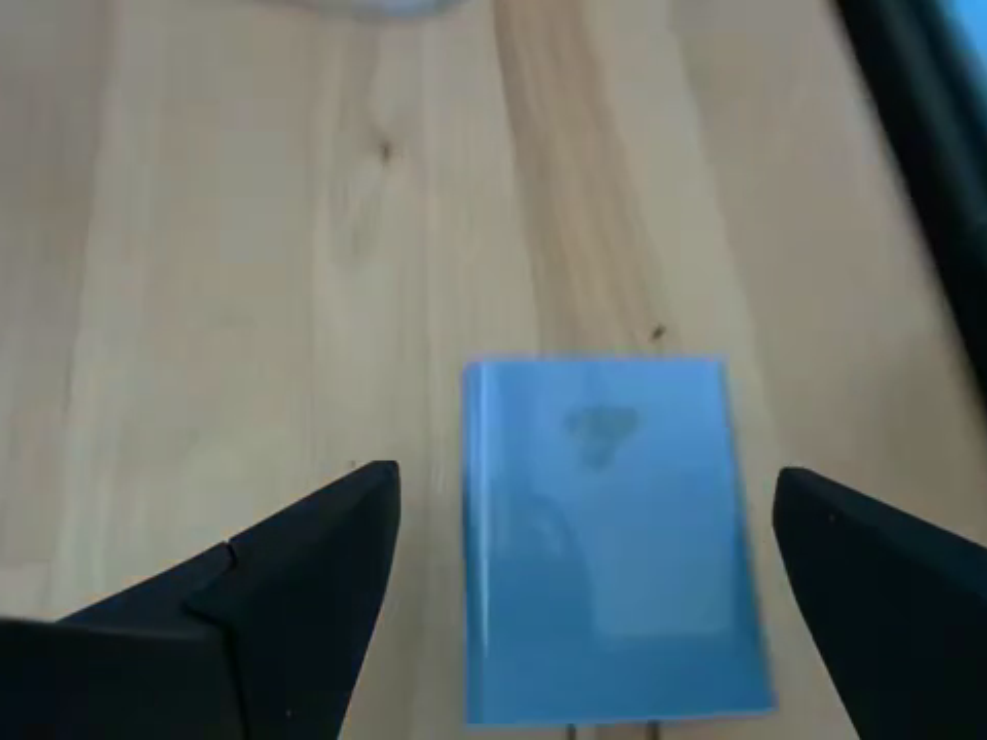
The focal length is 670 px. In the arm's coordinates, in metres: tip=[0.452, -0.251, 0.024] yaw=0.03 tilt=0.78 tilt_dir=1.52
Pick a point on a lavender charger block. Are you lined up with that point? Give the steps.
Lavender charger block: pixel (613, 539)
Spot straight below the gripper: (583, 492)
Gap right in the image ~ 0.004 m
Gap up in the image ~ -0.008 m
Image right, in the arm's axes = (cos(yaw), sin(yaw)) = (cos(0.03), sin(0.03)) = (1.000, 0.030)
Image up, in the arm's axes = (-sin(yaw), cos(yaw)) = (-0.030, 1.000)
Move = gap right * image right + gap up * image up = 0.004 * (1.000, 0.030) + (-0.008) * (-0.030, 1.000) = (0.004, -0.008) m
Target = tip + move = (0.452, -0.251) + (0.004, -0.008) = (0.456, -0.259) m
Distance to move = sqrt(0.004**2 + (-0.008)**2) = 0.009 m
Lined up (within 0.02 m)? 0.009 < 0.02, so yes
